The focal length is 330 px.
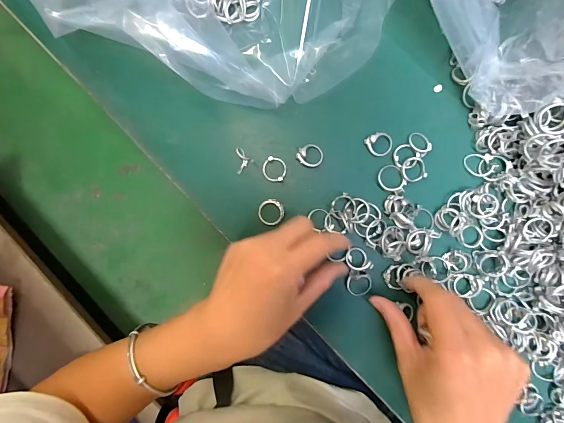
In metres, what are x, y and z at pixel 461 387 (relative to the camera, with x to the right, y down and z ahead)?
(0.110, 0.107, 0.205)

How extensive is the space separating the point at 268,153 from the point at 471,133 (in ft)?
0.566

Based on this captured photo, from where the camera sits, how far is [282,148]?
0.289 meters

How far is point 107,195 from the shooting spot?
103.9 centimetres

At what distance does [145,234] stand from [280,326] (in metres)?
0.893

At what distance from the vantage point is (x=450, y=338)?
0.211m

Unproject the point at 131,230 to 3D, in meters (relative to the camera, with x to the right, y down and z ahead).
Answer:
(-0.474, 0.060, 1.019)

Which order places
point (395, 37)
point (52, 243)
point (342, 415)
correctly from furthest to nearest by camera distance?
point (52, 243), point (342, 415), point (395, 37)

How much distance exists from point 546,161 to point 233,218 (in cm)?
25.0

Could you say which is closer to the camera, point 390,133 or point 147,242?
point 390,133

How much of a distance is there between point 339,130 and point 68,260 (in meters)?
1.059

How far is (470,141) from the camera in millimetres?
284

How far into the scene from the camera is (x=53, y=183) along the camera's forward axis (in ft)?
3.379

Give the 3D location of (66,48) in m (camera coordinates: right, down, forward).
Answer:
(-0.192, -0.145, 0.287)

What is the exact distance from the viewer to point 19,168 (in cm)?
102.9

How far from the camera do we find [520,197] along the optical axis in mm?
276

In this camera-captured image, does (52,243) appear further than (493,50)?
Yes

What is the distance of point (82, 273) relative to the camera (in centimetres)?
103.4

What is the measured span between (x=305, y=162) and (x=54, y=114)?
3.503ft

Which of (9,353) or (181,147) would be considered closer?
(181,147)

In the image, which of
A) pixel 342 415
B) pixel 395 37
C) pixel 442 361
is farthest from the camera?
pixel 342 415

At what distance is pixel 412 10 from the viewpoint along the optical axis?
270 mm

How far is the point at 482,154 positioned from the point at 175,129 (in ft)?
0.858
